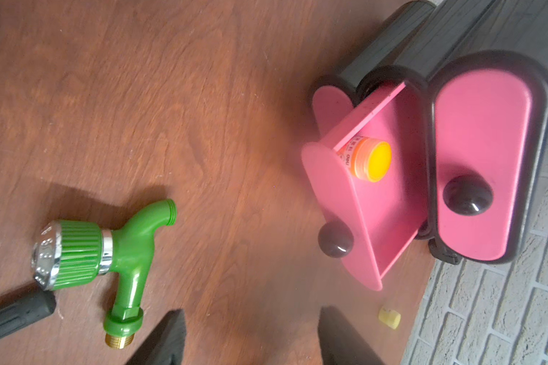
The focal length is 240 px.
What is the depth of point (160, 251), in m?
0.210
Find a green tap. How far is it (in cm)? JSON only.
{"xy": [80, 251], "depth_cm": 14.4}
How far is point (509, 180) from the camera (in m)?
0.185
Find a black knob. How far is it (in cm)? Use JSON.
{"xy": [467, 195], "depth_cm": 19.2}
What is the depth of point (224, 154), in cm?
23.0
